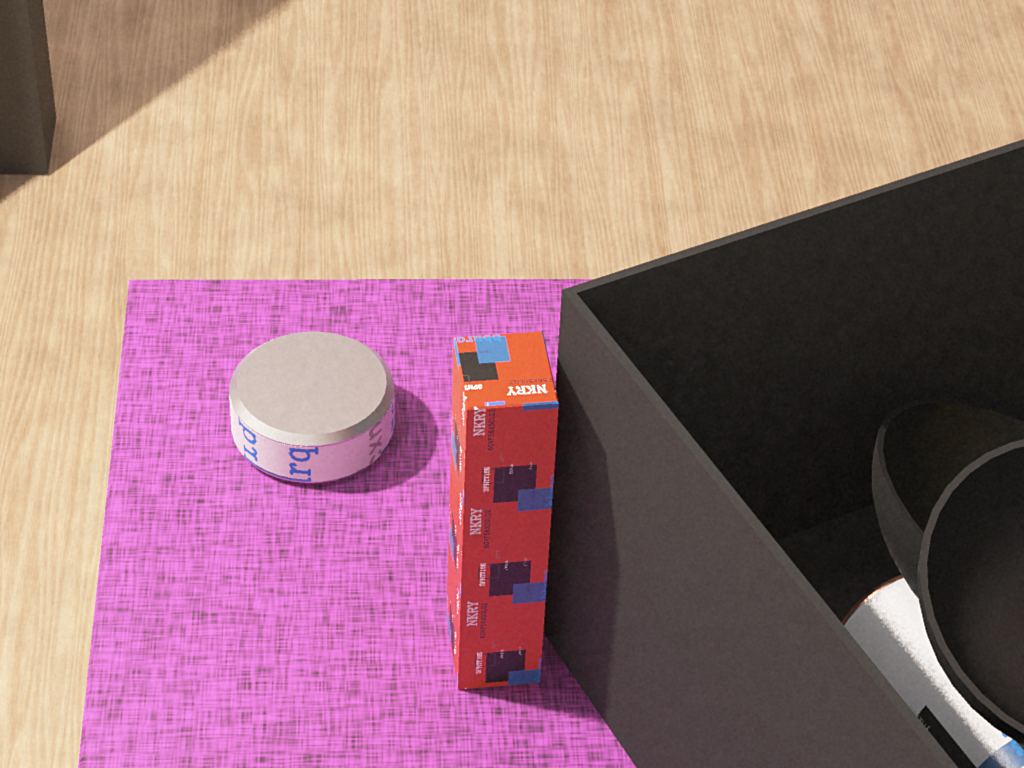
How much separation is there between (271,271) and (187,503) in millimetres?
1246

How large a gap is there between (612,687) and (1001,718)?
0.763ft

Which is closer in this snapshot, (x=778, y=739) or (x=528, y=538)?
(x=778, y=739)

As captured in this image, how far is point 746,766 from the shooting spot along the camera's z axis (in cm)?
102.2

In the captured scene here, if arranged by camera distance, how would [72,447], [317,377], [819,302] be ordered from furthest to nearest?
1. [72,447]
2. [317,377]
3. [819,302]

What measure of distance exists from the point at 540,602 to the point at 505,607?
16mm

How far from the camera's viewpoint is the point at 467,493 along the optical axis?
1.073m

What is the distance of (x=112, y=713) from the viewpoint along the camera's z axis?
3.768 feet

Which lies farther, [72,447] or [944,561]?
[72,447]

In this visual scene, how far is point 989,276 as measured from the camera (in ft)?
3.872

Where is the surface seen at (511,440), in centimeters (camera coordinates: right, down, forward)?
(0.0, 2.4, 105.3)

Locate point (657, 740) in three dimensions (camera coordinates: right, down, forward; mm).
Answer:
(65, 160, 1103)

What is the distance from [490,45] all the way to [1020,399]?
1583 millimetres

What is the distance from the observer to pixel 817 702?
943mm

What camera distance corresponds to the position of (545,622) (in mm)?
1186

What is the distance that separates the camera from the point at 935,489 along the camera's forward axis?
117.3 centimetres

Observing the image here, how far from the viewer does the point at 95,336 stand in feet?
7.874

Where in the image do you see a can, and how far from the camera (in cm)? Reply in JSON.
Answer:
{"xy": [312, 407], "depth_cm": 125.1}
